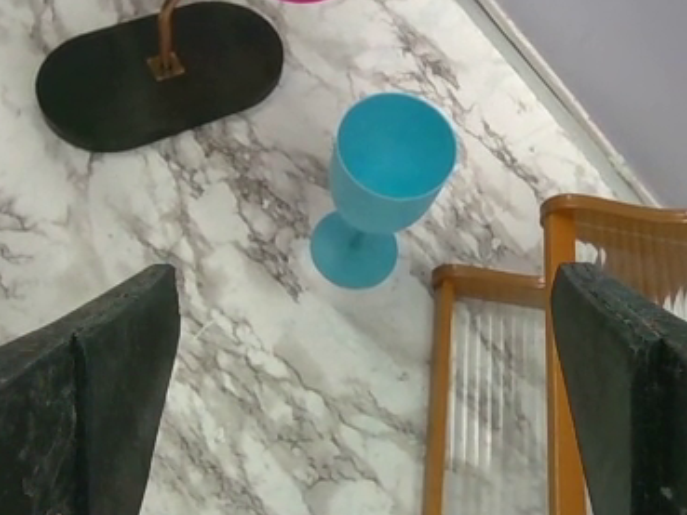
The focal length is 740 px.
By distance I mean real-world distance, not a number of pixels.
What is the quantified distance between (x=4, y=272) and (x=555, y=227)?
1.340 ft

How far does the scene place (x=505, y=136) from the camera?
27.70 inches

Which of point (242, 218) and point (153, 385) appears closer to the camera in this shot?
point (153, 385)

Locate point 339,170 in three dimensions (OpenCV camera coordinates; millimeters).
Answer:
(-2, -57, 470)

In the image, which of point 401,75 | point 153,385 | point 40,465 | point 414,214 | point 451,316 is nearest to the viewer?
point 40,465

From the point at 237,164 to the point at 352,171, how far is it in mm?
142

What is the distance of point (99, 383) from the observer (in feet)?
0.368

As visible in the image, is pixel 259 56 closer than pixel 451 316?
No

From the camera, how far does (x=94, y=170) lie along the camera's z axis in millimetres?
621

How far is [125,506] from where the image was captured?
0.410 feet

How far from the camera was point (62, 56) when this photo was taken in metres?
0.639

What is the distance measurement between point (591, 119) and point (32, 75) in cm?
53.6

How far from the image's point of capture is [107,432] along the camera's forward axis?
11.5cm

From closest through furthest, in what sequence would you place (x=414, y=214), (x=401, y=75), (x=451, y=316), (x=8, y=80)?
1. (x=414, y=214)
2. (x=451, y=316)
3. (x=8, y=80)
4. (x=401, y=75)

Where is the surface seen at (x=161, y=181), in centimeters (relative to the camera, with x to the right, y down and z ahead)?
(-15.3, -6.5, 62.7)

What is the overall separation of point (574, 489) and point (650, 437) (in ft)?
1.121

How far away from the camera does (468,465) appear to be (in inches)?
22.40

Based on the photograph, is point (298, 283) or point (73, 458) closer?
point (73, 458)

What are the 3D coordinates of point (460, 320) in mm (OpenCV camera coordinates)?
(99, 52, 615)

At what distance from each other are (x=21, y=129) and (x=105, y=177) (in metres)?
0.084

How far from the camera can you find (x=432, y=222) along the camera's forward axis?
652 millimetres

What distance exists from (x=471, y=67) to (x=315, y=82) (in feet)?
0.545

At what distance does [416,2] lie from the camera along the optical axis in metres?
0.758
